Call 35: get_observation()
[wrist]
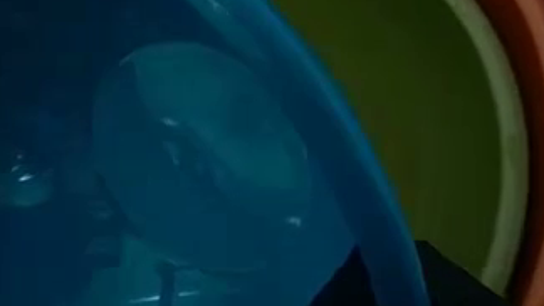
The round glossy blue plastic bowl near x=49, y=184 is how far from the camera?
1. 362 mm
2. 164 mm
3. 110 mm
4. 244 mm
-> 2
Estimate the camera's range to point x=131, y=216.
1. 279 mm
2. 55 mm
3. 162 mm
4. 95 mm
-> 3
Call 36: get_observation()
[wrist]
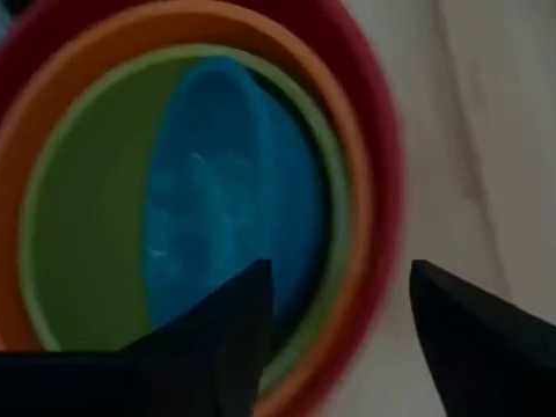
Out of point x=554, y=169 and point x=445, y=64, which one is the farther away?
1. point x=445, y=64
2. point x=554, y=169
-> 1
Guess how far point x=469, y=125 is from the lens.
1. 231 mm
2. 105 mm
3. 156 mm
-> 1
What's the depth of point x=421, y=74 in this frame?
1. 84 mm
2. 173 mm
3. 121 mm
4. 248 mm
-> 4
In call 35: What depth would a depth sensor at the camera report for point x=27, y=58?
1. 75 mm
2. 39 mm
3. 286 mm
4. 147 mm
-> 4
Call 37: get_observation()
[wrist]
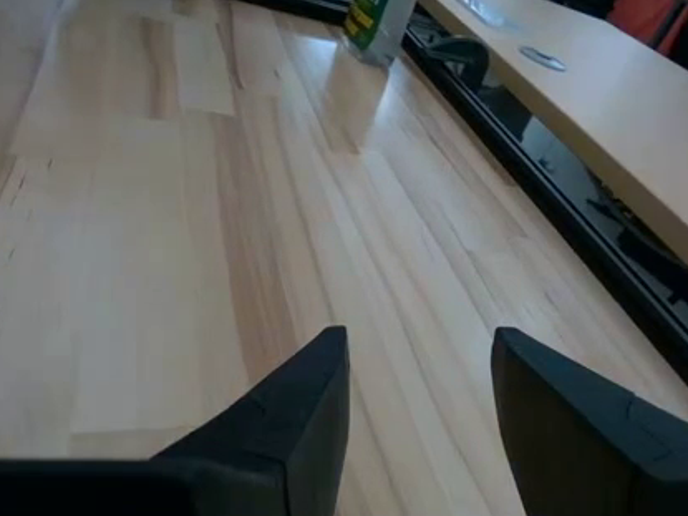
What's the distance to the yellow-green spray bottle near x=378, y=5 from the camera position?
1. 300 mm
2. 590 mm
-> 2
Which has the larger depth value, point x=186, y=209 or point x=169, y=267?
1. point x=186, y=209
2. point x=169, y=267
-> 1
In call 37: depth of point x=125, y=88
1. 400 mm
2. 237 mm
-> 1
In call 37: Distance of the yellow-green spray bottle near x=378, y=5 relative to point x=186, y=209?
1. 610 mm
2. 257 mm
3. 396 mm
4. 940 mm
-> 3
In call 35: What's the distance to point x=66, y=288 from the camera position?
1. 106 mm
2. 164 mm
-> 2
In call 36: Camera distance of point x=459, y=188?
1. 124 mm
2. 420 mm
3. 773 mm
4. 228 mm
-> 4
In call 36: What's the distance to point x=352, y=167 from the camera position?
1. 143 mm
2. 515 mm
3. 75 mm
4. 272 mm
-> 1
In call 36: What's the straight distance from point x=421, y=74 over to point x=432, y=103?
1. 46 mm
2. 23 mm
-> 2
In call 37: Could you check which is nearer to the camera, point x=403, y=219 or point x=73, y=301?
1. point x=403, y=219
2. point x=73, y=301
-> 2
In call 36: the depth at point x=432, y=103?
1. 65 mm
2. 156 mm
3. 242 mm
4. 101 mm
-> 3
